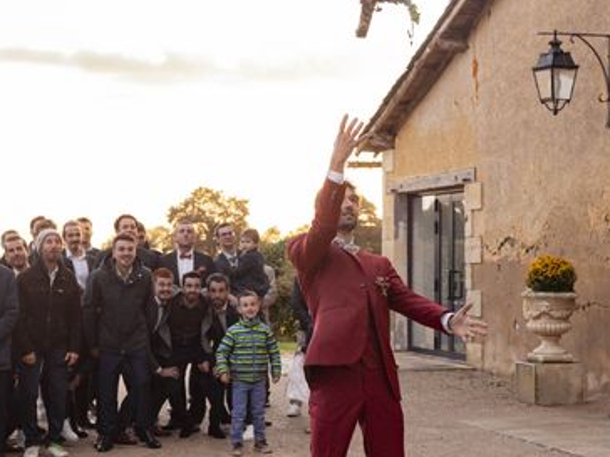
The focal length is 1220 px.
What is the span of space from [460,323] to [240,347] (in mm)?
4753

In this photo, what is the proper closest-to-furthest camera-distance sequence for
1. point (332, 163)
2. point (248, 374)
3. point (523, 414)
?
point (332, 163)
point (248, 374)
point (523, 414)

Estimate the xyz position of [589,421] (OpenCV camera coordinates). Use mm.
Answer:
(2658, 1801, 11241)

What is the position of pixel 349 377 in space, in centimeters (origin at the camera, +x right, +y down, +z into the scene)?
(19, 64, 523)

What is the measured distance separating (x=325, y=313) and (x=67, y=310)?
16.3ft

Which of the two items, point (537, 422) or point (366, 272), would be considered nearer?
point (366, 272)

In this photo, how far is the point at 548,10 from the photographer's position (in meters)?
14.3

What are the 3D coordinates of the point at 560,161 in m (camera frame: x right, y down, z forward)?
(2.91, -0.76, 13.86)

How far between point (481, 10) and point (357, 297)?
11705 millimetres

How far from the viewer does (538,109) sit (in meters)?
14.5

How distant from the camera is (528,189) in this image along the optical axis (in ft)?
48.6

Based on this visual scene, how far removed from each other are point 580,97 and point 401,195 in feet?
21.1

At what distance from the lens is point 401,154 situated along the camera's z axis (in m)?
19.3

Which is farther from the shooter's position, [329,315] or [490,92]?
[490,92]

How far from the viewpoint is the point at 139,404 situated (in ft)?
33.2

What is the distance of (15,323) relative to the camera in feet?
30.7

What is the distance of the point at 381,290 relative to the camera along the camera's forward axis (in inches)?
214

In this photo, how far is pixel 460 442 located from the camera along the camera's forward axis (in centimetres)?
997

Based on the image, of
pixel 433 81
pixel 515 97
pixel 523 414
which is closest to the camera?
pixel 523 414

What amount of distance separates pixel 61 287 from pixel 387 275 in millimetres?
4876

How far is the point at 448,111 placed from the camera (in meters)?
17.5

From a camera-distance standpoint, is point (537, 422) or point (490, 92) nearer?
point (537, 422)

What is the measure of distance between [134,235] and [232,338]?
4.23 ft
